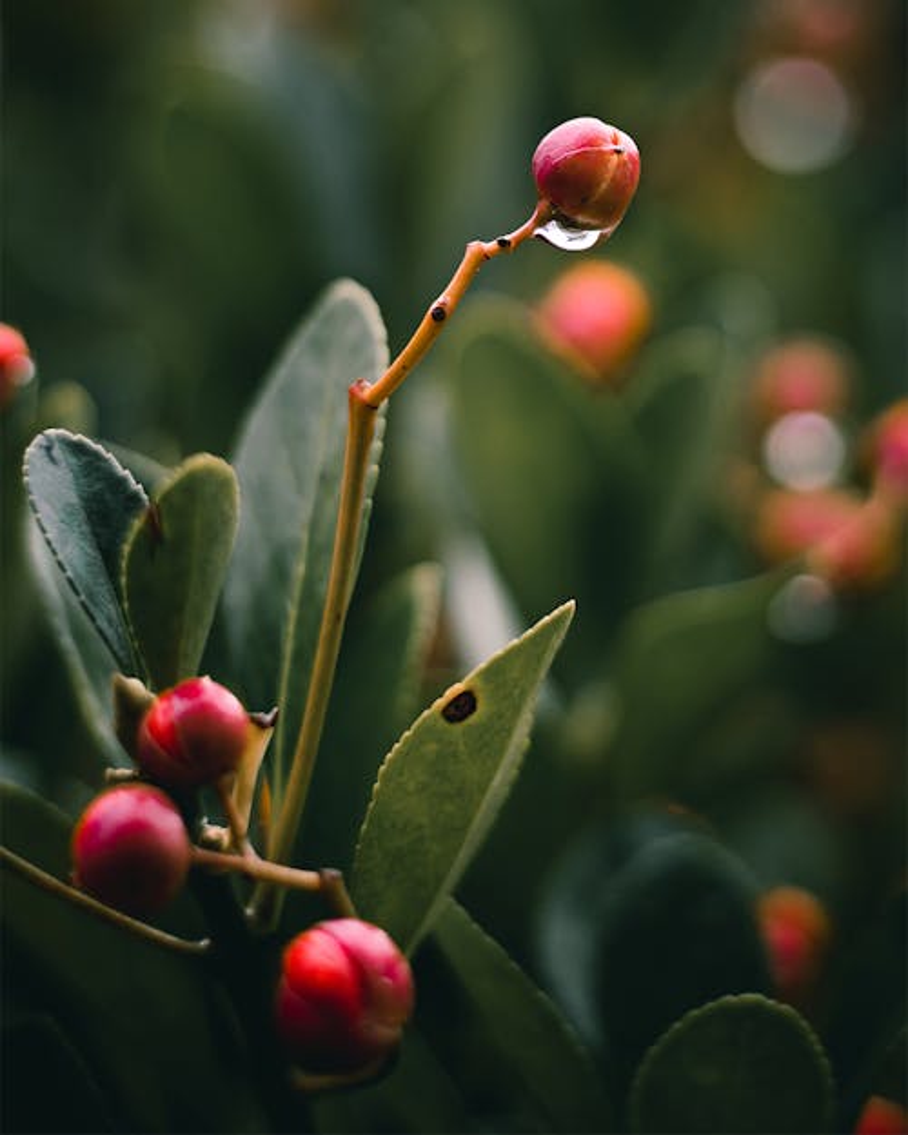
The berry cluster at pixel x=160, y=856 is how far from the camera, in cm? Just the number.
11.5
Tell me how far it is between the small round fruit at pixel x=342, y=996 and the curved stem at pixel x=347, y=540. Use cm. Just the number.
2.4
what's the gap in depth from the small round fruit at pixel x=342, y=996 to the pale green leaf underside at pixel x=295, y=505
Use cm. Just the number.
2.3
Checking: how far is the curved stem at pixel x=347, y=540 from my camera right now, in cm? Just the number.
12.0
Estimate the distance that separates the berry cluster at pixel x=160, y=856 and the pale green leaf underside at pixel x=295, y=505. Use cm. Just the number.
3.4
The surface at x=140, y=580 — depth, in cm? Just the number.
12.5
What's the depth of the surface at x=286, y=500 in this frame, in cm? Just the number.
14.4
